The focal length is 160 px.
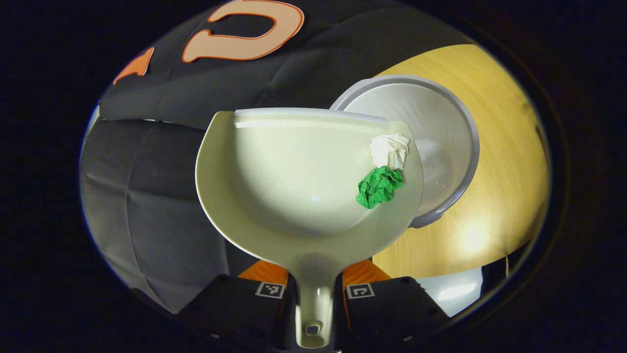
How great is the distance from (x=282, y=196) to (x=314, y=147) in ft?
0.206

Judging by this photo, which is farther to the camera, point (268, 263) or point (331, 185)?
point (331, 185)

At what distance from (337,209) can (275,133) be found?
0.106 metres

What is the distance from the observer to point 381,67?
26.4 centimetres

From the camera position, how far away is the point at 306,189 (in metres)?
0.152

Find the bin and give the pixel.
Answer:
(441, 127)

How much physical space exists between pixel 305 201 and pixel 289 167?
0.041 m

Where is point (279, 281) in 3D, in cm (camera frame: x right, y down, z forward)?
(-2.0, 6.9, 7.3)

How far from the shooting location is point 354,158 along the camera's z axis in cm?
15.4

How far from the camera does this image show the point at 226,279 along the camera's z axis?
0.197 ft

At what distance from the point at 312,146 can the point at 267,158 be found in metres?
0.048

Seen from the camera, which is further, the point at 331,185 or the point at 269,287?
the point at 331,185

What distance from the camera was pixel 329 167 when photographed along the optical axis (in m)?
0.153

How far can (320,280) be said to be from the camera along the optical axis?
0.085 meters

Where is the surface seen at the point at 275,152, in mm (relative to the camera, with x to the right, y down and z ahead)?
(-37, -30, 151)

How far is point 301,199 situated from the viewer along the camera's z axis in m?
0.150

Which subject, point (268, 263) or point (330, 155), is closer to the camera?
point (268, 263)

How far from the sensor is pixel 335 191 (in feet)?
0.501

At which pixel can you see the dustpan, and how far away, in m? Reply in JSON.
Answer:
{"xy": [294, 195], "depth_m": 0.150}
